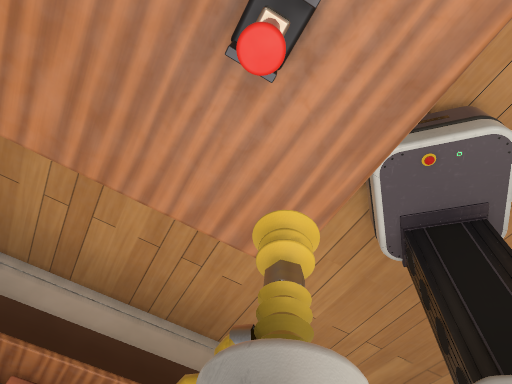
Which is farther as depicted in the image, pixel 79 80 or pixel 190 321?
pixel 190 321

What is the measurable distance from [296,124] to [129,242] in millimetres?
1568

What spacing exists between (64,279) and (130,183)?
1.797 meters

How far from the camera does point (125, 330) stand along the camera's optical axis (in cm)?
203.7

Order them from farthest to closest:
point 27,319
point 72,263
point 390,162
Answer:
point 72,263, point 27,319, point 390,162

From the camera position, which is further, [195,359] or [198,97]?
[195,359]

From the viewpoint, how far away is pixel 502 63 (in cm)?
120.9

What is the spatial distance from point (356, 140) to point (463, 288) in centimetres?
78.4

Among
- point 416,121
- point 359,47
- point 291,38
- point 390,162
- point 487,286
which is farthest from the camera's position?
point 390,162

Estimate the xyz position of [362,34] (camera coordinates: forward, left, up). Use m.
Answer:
(0.468, -0.150, 0.222)

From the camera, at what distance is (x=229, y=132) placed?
565 mm

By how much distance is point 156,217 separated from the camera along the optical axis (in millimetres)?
1741

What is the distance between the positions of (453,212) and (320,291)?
91.2 cm

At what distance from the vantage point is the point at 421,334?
205.2cm

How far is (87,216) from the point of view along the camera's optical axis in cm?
177.9

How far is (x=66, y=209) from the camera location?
176.6 cm

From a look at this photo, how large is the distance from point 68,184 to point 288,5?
1611 millimetres

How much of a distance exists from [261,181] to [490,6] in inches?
16.22

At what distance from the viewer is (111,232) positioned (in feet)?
5.991

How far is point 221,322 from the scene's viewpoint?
7.102 ft

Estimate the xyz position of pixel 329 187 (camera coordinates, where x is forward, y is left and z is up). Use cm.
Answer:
(60.6, -13.4, 0.8)

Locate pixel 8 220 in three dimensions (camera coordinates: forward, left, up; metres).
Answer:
(1.847, 1.374, -0.158)

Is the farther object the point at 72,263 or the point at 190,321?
the point at 190,321
